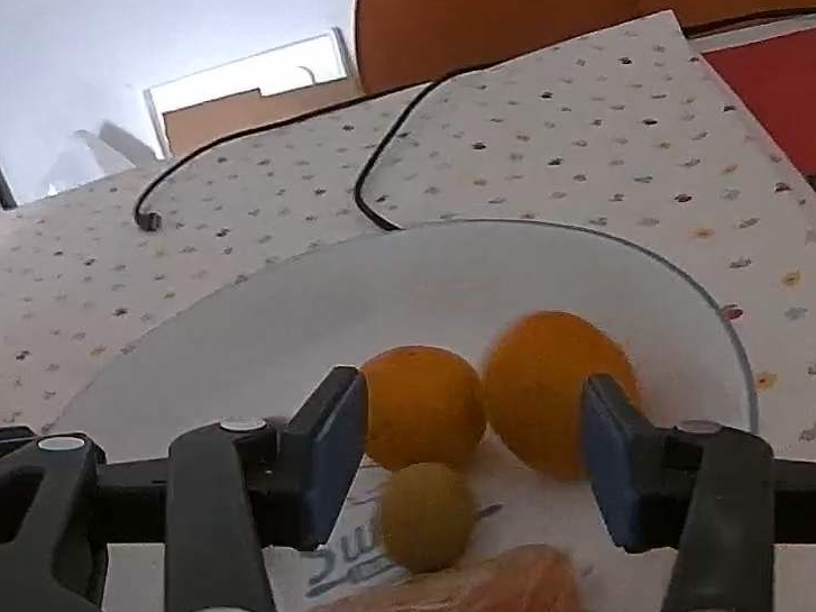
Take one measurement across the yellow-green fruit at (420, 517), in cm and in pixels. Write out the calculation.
True size: about 2.4 cm
Opposite edges: (378, 517), (475, 517)
Size in pixels = 475 - 378 = 97 px
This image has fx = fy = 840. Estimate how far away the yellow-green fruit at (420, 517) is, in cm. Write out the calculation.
Distance from the camera = focal length * true size / size in pixels = 840 * 2.4 / 97 = 20.8 cm
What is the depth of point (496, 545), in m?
0.20
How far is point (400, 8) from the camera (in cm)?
69.1
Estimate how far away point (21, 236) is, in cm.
52.8
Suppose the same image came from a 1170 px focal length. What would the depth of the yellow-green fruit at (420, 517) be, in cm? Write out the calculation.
Distance from the camera = focal length * true size / size in pixels = 1170 * 2.4 / 97 = 28.9 cm
